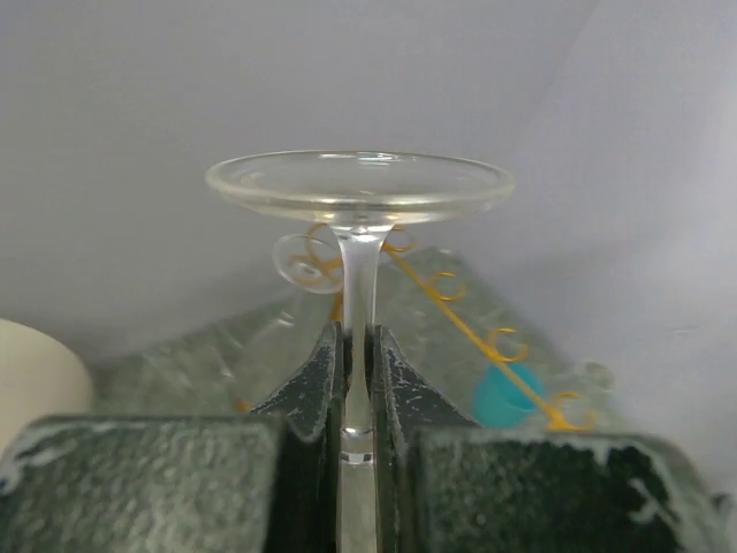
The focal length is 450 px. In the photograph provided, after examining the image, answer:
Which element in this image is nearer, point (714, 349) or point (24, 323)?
point (24, 323)

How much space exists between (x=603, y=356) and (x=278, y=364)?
652 millimetres

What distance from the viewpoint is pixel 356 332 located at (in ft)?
0.403

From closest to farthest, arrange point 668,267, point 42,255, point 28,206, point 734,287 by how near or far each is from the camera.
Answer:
point 28,206, point 42,255, point 734,287, point 668,267

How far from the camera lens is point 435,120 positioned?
0.712 meters

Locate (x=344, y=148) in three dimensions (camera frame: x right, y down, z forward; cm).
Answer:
(-3.1, -18.4, 63.1)

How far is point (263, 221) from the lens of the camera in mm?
638

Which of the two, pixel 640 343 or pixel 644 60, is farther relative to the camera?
pixel 640 343

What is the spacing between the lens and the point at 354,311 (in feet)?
0.403

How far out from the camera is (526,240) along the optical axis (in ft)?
3.190

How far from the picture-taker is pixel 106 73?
1.228 ft

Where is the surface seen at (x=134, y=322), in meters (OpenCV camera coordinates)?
(-0.320, 0.058, 0.615)

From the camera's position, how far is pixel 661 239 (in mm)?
779

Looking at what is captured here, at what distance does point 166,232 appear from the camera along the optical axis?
1.773 feet

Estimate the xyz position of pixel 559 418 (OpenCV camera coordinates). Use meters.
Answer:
(0.351, 0.255, 0.821)

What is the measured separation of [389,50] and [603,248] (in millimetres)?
568

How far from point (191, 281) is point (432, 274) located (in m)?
0.552

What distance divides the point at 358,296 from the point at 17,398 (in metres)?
0.368

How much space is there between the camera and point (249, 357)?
2.337ft

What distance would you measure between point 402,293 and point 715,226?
54.8cm

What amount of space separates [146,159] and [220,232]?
0.518ft

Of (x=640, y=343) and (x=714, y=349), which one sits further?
(x=640, y=343)

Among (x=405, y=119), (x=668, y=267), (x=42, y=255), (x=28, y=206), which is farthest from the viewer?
(x=668, y=267)
